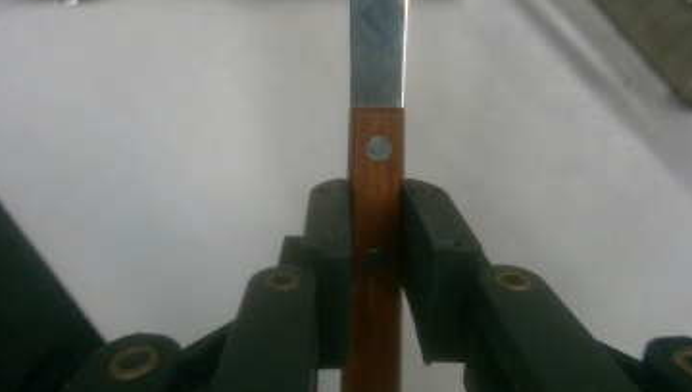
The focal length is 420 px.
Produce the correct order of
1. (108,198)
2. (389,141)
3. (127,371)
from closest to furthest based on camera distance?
1. (127,371)
2. (389,141)
3. (108,198)

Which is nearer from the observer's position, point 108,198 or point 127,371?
point 127,371

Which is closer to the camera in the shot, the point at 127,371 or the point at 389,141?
the point at 127,371

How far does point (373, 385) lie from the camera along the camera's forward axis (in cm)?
9.3

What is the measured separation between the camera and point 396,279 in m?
0.090

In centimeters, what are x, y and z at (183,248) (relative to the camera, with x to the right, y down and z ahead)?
(-6.6, 2.1, 16.9)

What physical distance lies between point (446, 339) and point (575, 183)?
0.440 ft

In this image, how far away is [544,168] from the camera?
0.581ft

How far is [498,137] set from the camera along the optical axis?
0.177 m

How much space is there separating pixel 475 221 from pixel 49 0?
0.670 feet

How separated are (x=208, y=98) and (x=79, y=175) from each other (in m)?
0.061

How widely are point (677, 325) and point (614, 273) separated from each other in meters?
0.032

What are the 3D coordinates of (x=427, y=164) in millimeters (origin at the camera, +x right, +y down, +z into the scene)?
(34, -13, 175)

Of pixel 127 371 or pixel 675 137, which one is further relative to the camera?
pixel 675 137

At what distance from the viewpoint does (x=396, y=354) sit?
0.298ft

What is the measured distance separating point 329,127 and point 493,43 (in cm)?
8.0

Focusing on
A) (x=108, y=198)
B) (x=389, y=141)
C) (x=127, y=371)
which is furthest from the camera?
(x=108, y=198)

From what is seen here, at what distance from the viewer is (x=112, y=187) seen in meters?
0.169

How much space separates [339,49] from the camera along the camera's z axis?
180 mm

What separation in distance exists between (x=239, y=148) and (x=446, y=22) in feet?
0.344

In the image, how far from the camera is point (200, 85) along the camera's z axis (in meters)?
0.175

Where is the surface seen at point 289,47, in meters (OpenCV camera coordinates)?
(-0.025, -0.064, 0.178)

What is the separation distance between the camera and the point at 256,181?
173mm
